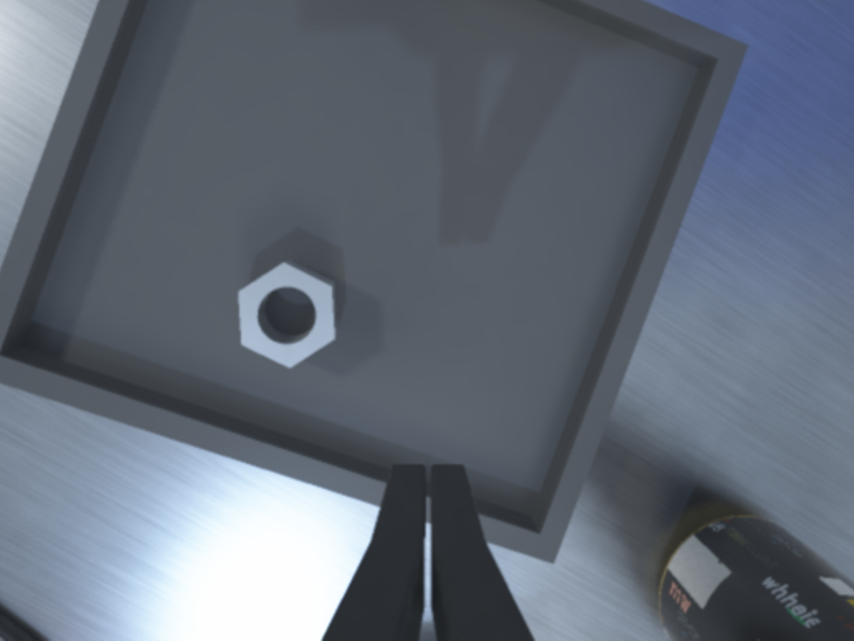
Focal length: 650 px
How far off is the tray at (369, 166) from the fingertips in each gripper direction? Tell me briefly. You'd move 1.8cm to the left, 6.1cm up and 7.9cm forward.
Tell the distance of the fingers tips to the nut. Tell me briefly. Looks like 7.6cm.
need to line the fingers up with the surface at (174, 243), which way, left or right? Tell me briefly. Left, no doubt.
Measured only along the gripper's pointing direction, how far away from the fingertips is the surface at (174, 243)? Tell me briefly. 7.2cm along the approach axis.
